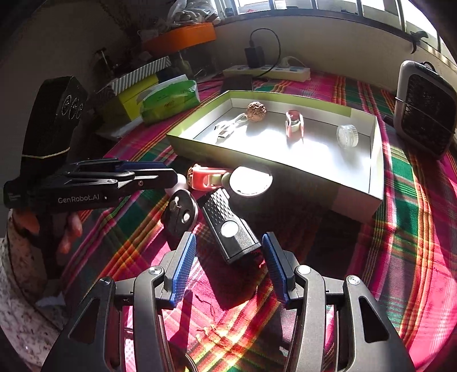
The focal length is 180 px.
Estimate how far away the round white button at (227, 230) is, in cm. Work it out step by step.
Real span ≈ 1.3 cm
Opposite edges: (223, 235), (236, 222)
Span in the image = √((236 − 223)² + (235 − 222)²) = 18 px
Depth = focal length × real span ÷ span in the image = 180 × 1.3 ÷ 18 = 13.0 cm
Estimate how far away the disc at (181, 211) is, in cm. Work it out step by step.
Real span ≈ 4.1 cm
Opposite edges: (171, 235), (190, 193)
Span in the image = √((190 − 171)² + (235 − 193)²) = 46 px
Depth = focal length × real span ÷ span in the image = 180 × 4.1 ÷ 46 = 16.0 cm
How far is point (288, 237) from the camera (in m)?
0.132
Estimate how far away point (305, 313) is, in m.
0.050
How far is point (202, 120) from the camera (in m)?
0.250
